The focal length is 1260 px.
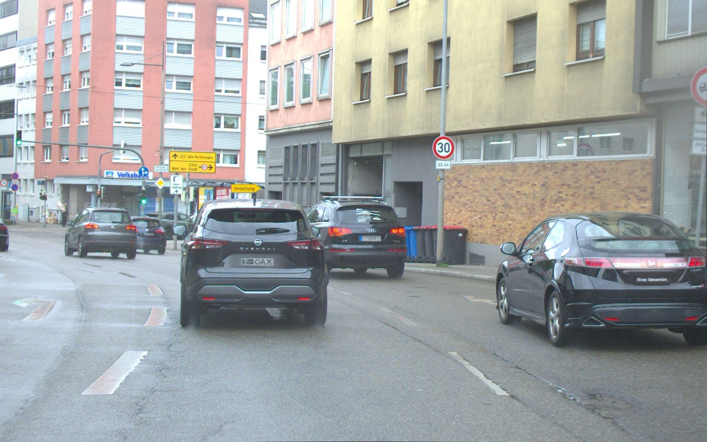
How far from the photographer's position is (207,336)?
14580 millimetres

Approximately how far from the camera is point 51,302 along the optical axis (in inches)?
757

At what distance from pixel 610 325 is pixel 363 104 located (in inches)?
1221

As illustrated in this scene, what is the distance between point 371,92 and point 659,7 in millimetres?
18377

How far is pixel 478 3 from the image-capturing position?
3436cm

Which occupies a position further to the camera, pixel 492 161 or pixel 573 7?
pixel 492 161

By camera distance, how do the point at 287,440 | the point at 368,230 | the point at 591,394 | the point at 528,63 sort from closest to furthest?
the point at 287,440 < the point at 591,394 < the point at 368,230 < the point at 528,63

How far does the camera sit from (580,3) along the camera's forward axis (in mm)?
28903

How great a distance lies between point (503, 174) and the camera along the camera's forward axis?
33.7 metres

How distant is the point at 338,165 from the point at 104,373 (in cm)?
3602

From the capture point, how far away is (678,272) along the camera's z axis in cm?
1274

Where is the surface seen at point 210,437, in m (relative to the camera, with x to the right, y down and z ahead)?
(-0.93, 1.45, 8.33)

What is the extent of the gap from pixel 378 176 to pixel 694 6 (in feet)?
71.1

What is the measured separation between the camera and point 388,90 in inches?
1612

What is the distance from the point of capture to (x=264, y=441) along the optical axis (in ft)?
27.0

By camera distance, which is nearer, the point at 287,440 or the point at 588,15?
the point at 287,440

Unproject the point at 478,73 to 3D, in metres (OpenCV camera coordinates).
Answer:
(3.47, -3.86, 34.25)

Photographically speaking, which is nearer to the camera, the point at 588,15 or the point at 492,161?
the point at 588,15

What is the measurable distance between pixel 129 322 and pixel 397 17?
25.4m

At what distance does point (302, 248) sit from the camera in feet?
48.6

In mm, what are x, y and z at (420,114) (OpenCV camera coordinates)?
(2108, -3075, 38230)

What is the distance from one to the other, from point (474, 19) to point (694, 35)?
10.1m

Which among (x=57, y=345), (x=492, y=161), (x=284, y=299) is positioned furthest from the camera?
(x=492, y=161)
